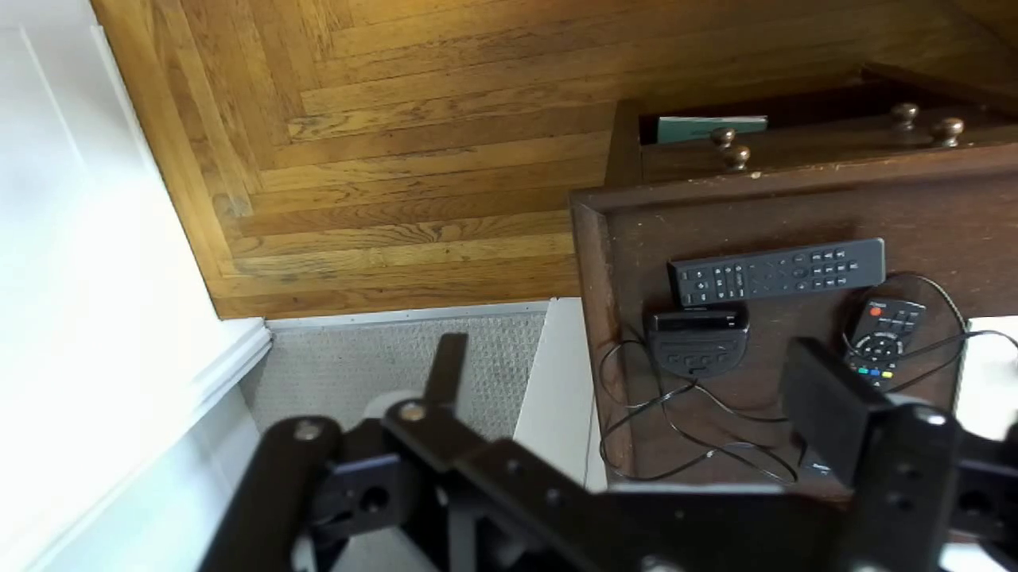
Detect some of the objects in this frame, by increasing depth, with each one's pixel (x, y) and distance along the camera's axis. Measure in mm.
- long black remote control: [857, 263]; 508 mm
- small black remote control: [882, 332]; 531 mm
- black electronic device: [698, 343]; 553 mm
- green book: [670, 129]; 906 mm

